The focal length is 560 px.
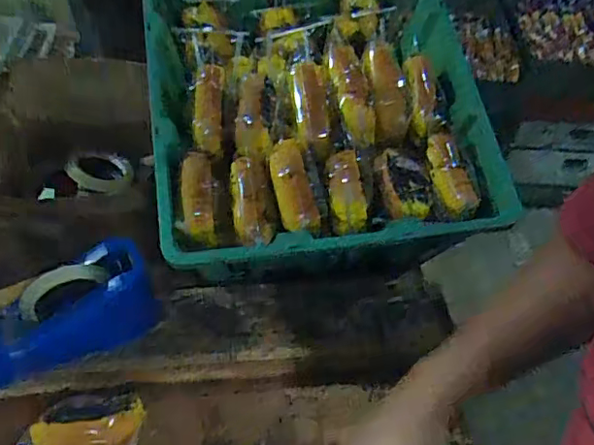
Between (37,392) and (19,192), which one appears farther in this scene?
(19,192)

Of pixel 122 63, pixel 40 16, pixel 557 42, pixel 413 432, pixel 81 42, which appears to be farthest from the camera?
pixel 81 42

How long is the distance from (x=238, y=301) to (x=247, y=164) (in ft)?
0.570

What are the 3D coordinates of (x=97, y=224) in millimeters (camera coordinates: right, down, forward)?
(-252, 2, 706)

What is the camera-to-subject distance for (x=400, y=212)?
63.5 cm

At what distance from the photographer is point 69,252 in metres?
0.748

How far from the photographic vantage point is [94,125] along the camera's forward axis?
2.870ft

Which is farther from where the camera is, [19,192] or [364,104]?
[19,192]

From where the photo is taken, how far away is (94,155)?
86.6 centimetres

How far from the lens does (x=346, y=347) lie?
671 mm

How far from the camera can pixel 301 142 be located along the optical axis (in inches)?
25.69

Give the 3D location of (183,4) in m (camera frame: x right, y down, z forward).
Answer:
(-0.167, -0.322, 0.823)

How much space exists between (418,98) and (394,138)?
5.9 cm

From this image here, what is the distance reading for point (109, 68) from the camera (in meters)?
0.815

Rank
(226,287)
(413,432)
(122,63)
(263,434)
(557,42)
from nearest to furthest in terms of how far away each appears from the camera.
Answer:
(413,432), (263,434), (226,287), (122,63), (557,42)

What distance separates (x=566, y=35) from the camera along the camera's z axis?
1.834 m

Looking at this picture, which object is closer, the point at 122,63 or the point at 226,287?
the point at 226,287

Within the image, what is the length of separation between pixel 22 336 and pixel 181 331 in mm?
170

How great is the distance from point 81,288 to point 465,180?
445 mm

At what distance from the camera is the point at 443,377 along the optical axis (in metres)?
0.441

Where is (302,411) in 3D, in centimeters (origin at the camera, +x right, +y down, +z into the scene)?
(0.6, 22.0, 65.7)

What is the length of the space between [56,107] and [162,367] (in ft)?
1.453

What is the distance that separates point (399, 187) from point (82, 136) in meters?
0.524
